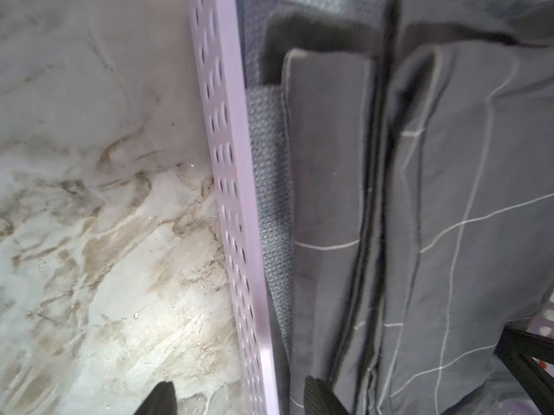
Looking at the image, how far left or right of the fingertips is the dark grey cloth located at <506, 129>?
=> Right 10.9 cm.
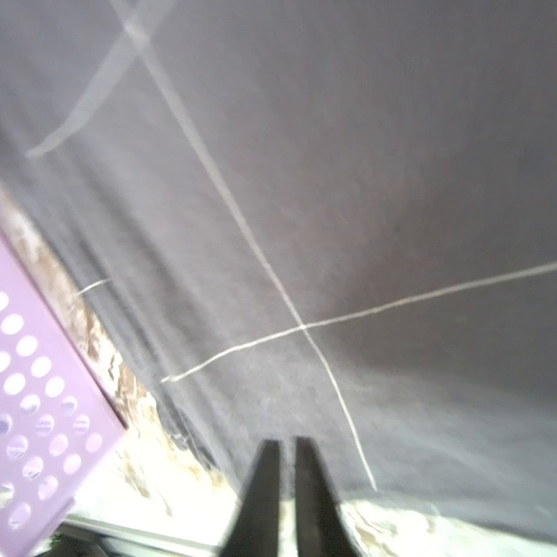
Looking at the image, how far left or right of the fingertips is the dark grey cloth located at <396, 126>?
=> Right 2.5 cm.
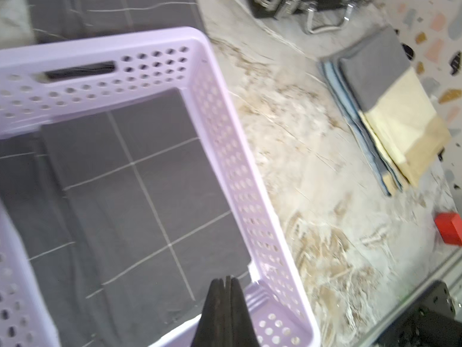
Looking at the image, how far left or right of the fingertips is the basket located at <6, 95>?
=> Left 19.8 cm.
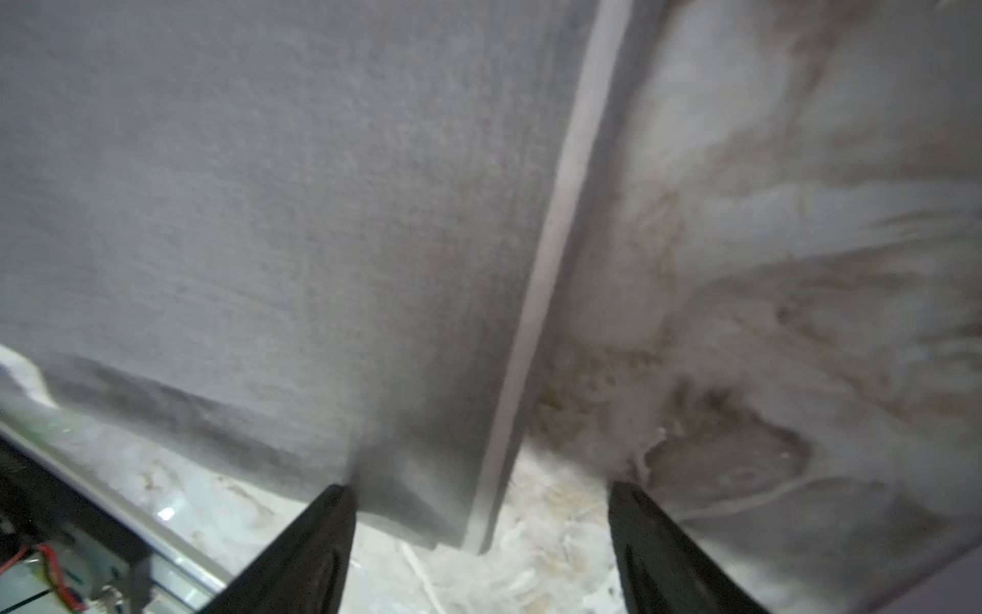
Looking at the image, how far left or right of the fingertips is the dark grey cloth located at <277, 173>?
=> Left 4.0 cm.
